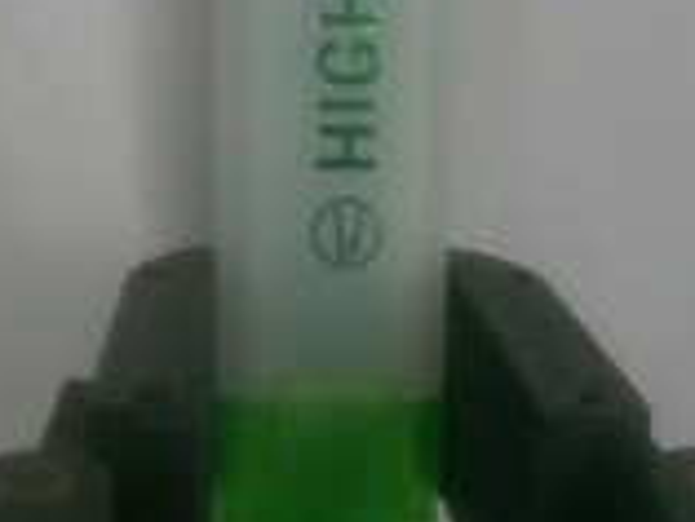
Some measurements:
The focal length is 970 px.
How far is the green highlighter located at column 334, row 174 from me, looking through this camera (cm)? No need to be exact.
About 8 cm.
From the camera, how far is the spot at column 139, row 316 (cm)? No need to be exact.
It's 8 cm away.
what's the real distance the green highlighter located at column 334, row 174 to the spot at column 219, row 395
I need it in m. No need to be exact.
I'd say 0.02 m.
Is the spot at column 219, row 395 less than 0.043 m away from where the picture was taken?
no
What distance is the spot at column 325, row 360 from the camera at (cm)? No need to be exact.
Somewhere near 8 cm.
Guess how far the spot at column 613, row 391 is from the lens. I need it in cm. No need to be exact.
I'd say 7 cm.
